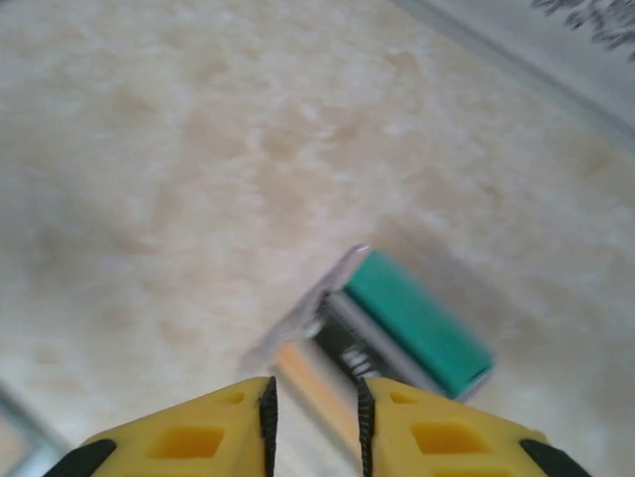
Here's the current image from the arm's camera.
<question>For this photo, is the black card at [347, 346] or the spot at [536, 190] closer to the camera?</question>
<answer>black card at [347, 346]</answer>
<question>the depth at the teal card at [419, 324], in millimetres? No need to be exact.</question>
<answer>221</answer>
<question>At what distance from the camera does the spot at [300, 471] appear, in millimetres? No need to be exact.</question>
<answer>252</answer>
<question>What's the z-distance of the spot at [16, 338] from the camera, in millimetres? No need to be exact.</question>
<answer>290</answer>
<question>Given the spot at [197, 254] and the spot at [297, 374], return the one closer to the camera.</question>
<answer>spot at [297, 374]</answer>
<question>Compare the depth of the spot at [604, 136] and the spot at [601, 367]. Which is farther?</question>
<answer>spot at [604, 136]</answer>
